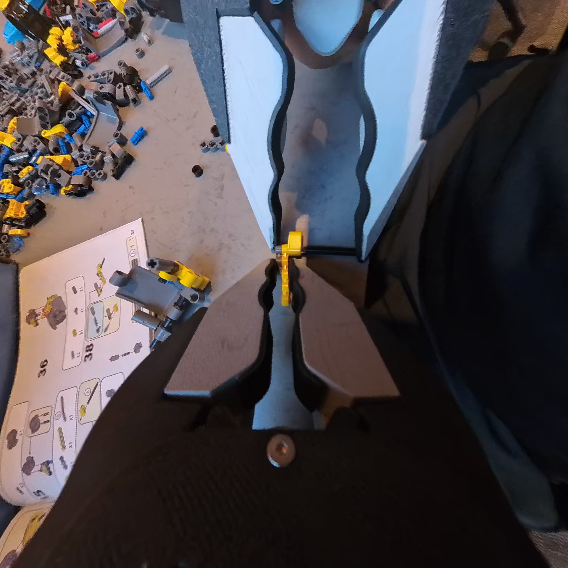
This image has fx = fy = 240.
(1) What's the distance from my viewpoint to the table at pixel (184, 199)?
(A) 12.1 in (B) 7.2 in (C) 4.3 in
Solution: B
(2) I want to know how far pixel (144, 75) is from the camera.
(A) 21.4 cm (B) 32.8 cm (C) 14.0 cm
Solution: A
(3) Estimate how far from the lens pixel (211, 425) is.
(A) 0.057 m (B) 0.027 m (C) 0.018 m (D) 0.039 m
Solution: A
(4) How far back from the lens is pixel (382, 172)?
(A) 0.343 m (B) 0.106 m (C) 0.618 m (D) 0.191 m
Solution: B
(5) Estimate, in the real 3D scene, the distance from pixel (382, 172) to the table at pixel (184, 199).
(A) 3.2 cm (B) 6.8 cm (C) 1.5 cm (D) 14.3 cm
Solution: D
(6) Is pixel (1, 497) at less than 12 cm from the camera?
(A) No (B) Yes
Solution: A
